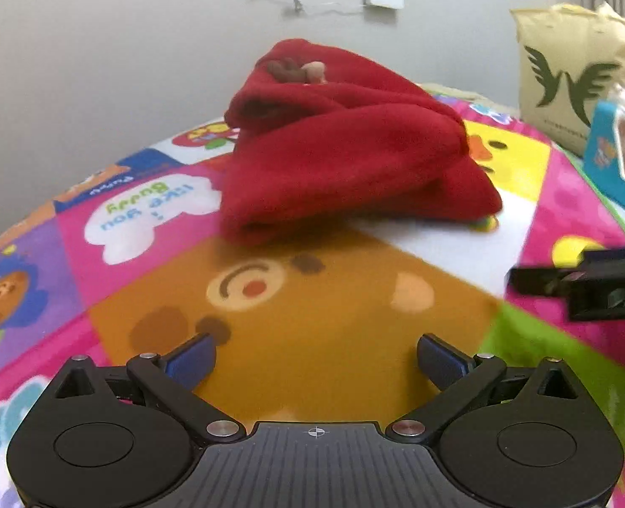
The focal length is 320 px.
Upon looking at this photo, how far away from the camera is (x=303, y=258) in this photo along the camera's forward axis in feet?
0.699

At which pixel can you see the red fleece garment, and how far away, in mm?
[348,150], 194 mm

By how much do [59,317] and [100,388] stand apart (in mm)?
156

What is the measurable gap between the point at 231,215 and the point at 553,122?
85.2cm

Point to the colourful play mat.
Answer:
(314, 311)

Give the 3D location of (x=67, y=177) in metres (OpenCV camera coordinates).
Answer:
(-0.719, -0.227, 0.689)

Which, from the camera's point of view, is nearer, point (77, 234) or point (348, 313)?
point (348, 313)

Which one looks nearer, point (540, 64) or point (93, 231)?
point (93, 231)

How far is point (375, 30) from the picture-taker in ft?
2.697

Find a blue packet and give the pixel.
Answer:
[613, 159]

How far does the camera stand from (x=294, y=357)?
14.9cm

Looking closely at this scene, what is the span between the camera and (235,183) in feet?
0.676

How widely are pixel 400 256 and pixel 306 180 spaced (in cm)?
8.4

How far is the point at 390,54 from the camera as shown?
2.921 feet

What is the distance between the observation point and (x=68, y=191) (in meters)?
0.352

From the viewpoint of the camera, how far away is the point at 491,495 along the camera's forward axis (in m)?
0.035

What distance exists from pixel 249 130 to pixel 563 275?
0.849ft

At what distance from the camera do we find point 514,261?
0.206 metres

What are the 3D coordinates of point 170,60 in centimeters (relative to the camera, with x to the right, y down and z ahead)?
(-38.7, -52.4, 66.5)

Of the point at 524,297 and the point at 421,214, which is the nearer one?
the point at 524,297

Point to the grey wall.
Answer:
(103, 66)
